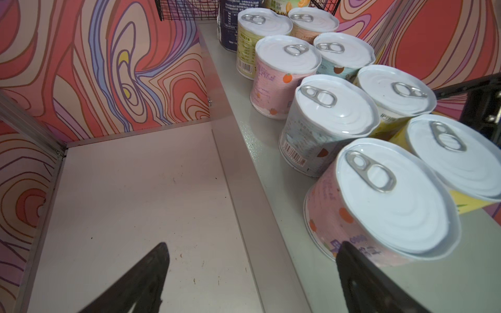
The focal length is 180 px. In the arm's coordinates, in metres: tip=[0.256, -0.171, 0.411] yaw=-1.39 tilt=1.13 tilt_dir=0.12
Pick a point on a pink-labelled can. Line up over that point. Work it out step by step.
Pink-labelled can: at (287, 59)
Where the gripper would land: (231, 289)
Offset right in the image ≈ 0.041 m
Offset up in the image ≈ 0.174 m
Image right, in the arm's axes = (cos(yaw), sin(yaw)) = (cos(-1.39), sin(-1.39)) = (0.180, -0.984)
Image up, in the arm's axes = (-sin(yaw), cos(yaw)) = (0.984, 0.180)
Move = offset right · image right + offset up · image up = 0.041 · (0.180, -0.984) + 0.174 · (0.984, 0.180) = (0.179, -0.009) m
Goal = tip + move = (0.256, -0.171) + (0.179, -0.009) = (0.435, -0.180) m
Distance to move = √(0.179² + (-0.009)²) = 0.179 m
Lined up before moving (within 0.02 m)? 0.179 ≥ 0.02, so no
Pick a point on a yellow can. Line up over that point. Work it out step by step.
Yellow can: at (437, 133)
Where the gripper would land: (231, 289)
Offset right in the image ≈ 0.156 m
Offset up in the image ≈ 0.082 m
Image right, in the arm's axes = (cos(yaw), sin(yaw)) = (cos(-1.39), sin(-1.39)) = (0.180, -0.984)
Image up, in the arm's axes = (-sin(yaw), cos(yaw)) = (0.984, 0.180)
Move = offset right · image right + offset up · image up = 0.156 · (0.180, -0.984) + 0.082 · (0.984, 0.180) = (0.109, -0.139) m
Goal = tip + move = (0.256, -0.171) + (0.109, -0.139) = (0.365, -0.310) m
Distance to move = √(0.109² + (-0.139)²) = 0.177 m
Lined up before moving (within 0.02 m)? 0.177 ≥ 0.02, so no
